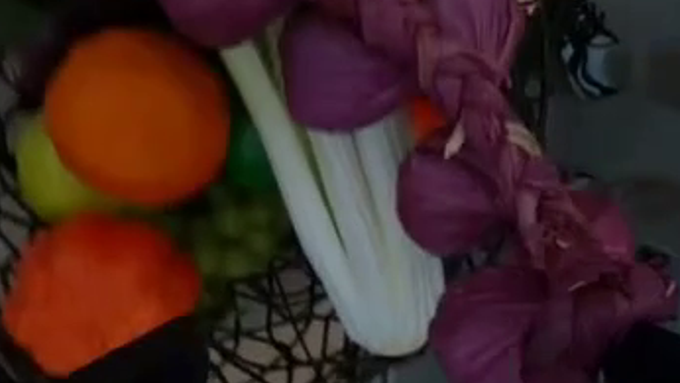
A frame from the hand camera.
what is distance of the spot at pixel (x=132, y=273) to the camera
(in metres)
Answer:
0.262m.
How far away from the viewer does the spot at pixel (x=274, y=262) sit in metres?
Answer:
0.365m.
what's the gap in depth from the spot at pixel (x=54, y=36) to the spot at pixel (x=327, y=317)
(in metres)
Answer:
0.143m.
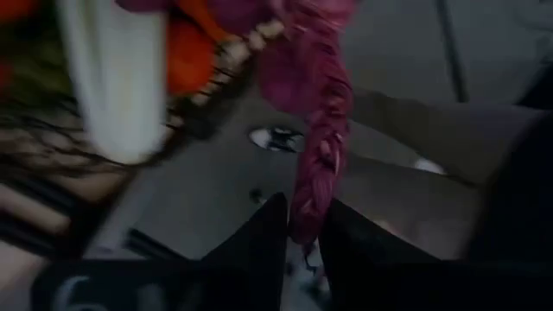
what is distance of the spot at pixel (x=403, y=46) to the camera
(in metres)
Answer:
1.635m.
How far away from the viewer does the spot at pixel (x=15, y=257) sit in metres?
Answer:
0.245m.
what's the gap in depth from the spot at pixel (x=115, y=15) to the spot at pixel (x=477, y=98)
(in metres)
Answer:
1.951m.
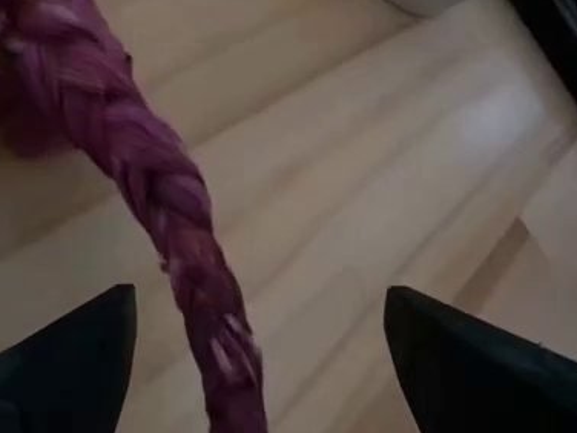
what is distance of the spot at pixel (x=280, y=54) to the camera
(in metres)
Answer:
0.214m.
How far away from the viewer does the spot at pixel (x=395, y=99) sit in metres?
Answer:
0.247m.
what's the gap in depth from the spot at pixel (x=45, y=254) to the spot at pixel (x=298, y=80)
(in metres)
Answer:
0.076m.
